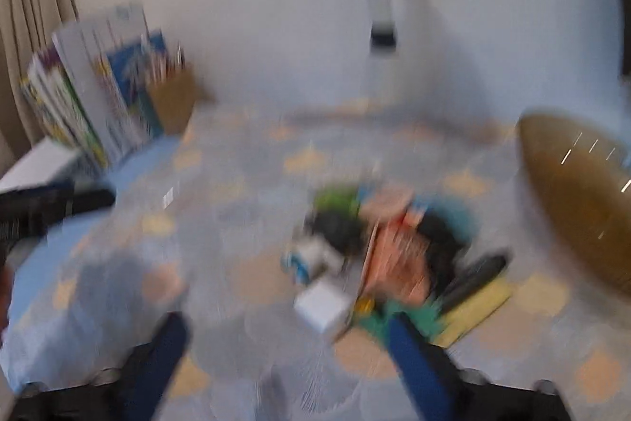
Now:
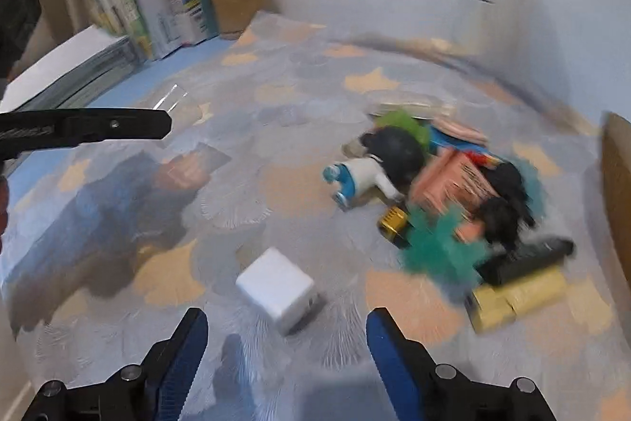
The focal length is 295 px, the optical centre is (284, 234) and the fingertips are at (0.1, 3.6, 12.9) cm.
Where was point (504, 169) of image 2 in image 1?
[429, 216]
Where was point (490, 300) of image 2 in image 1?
[442, 326]
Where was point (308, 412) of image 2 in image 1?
out of view
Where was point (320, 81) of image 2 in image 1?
[264, 170]
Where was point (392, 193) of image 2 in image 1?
[338, 266]
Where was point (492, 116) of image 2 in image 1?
[417, 162]
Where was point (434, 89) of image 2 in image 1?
[362, 152]
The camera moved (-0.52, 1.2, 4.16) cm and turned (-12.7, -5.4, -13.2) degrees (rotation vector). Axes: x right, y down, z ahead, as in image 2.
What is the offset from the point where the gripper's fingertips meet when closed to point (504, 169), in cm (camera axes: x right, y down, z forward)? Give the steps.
Same point in image 1: (429, 216)
Lens distortion: too large to triangulate
Depth by eye ≈ 15.0 cm
Right of the camera ≈ 14.5 cm
Down from the camera ≈ -4.3 cm
From the fingertips = (right, down, depth) - fingertips = (14.5, -4.3, 15.0) - (0.1, 3.6, 12.9) = (14.4, -7.9, 2.1) cm
If I closed now, would that point be between the fingertips? no
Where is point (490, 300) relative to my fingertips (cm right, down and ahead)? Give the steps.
Same point in image 1: (442, 326)
Lens distortion: too large to triangulate
Depth by eye ≈ 12.2 cm
Right of the camera ≈ 10.7 cm
Down from the camera ≈ 3.4 cm
From the fingertips = (right, down, depth) - fingertips = (10.7, 3.4, 12.2) - (0.1, 3.6, 12.9) = (10.6, -0.2, -0.7) cm
If I closed now, would that point be between the fingertips? no
